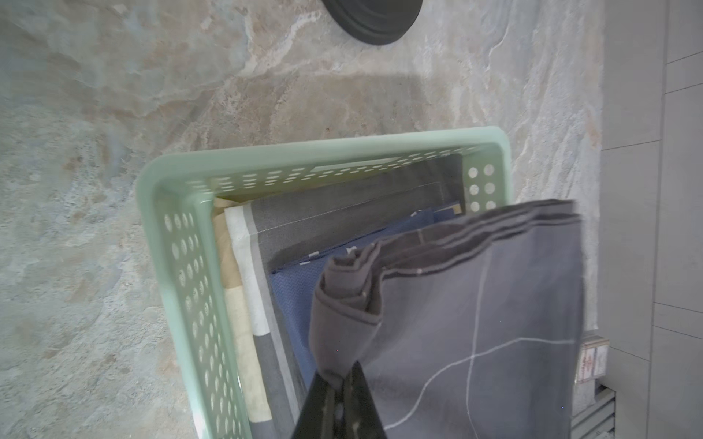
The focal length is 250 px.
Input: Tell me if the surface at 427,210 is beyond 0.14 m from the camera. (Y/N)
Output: Y
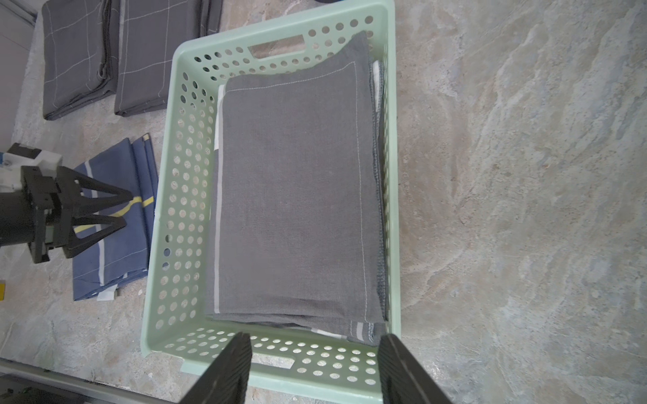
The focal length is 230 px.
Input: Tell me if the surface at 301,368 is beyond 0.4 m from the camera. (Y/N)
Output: N
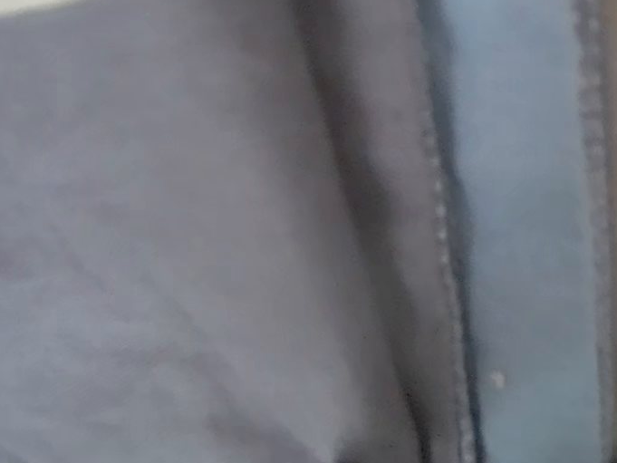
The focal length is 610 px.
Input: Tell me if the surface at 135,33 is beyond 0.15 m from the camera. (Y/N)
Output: N
